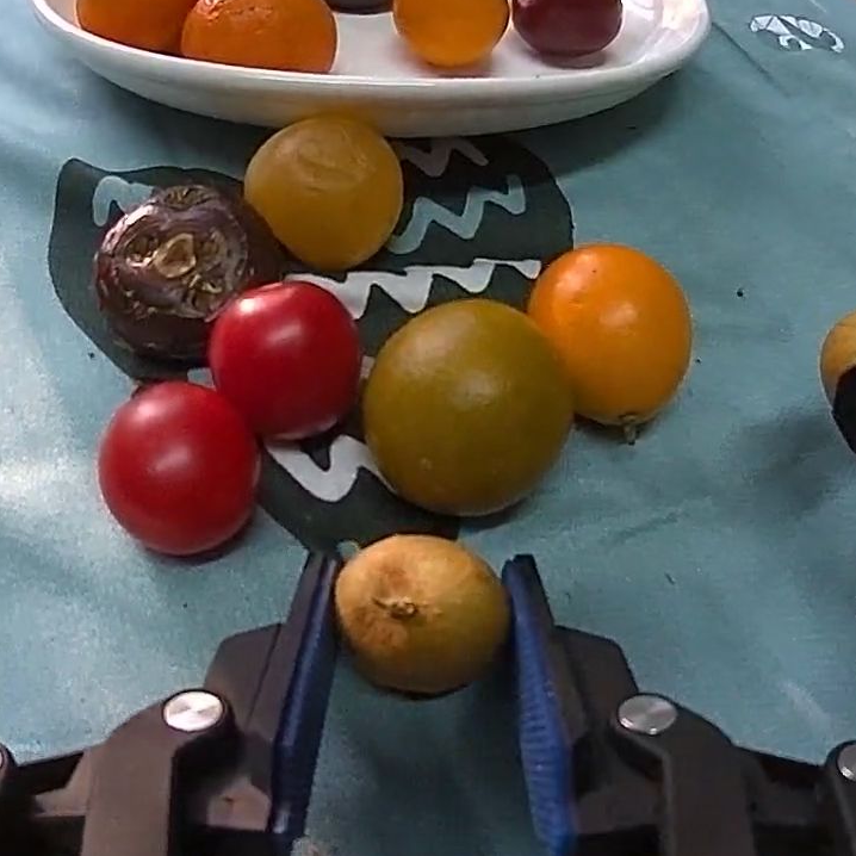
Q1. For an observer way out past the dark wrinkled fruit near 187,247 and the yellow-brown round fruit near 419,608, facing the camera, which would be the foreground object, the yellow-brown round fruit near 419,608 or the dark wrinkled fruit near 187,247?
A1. the dark wrinkled fruit

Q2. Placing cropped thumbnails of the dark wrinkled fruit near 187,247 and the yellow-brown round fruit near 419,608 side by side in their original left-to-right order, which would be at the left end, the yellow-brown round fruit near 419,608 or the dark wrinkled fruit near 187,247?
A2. the dark wrinkled fruit

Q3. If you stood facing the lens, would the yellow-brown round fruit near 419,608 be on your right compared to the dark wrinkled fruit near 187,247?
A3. no

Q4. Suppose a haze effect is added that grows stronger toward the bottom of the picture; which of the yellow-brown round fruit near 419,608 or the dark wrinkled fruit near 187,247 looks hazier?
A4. the yellow-brown round fruit

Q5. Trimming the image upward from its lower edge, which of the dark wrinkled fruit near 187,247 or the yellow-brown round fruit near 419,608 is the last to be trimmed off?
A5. the dark wrinkled fruit

